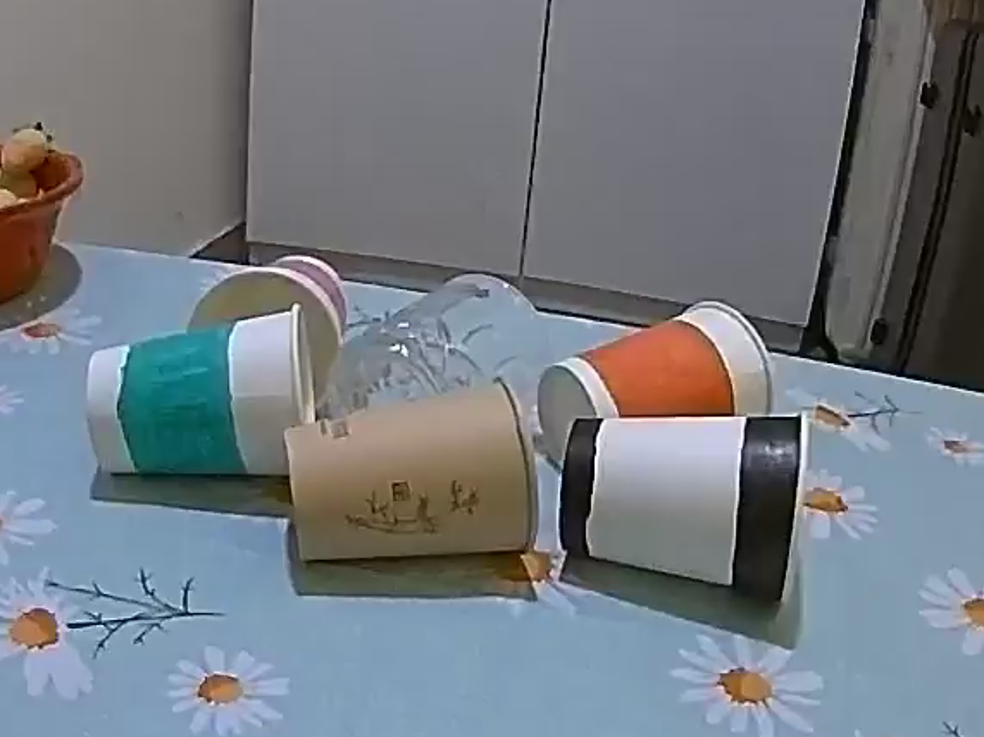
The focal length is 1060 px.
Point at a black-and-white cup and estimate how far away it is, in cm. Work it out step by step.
Location: (688, 503)
Edge pixels: (563, 491), (796, 513)
Size in the image = √((796 - 563)² + (513 - 491)²) = 234 px
Real size ≈ 8.8 cm
Distance = focal length × real size / size in the image = 1060 × 8.8 / 234 = 39.9 cm
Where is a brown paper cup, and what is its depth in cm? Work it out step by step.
Location: (412, 495)
Edge pixels: (290, 486), (533, 467)
Size in the image = √((533 - 290)² + (486 - 467)²) = 244 px
Real size ≈ 8.7 cm
Distance = focal length × real size / size in the image = 1060 × 8.7 / 244 = 37.8 cm
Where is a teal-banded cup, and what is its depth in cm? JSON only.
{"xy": [197, 408], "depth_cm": 42.1}
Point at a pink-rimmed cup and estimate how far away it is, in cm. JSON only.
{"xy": [283, 291], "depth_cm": 47.6}
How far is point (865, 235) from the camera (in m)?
1.50
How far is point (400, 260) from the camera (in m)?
1.84
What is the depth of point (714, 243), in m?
1.68
